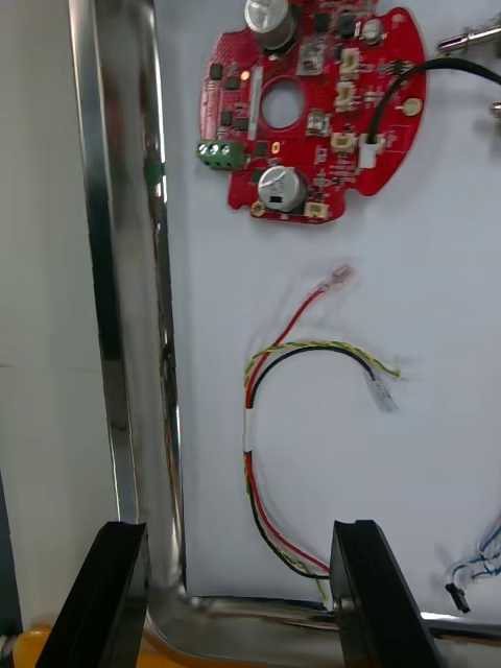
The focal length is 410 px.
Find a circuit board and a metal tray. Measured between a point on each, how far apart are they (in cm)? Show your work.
Circuit board: at (341, 64), depth ≈ 15.2 cm
Metal tray: at (117, 68), depth ≈ 16.0 cm
Gap across the image ≈ 8.6 cm
Depth gap = 16.0 − 15.2 = 0.8 cm
Straight-line distance = √(gap across the image² + depth gap²) = √(8.6² + 0.8²) = 8.6 cm
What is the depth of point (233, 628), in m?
0.217
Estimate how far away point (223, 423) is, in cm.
20.8
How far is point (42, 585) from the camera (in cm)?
25.8
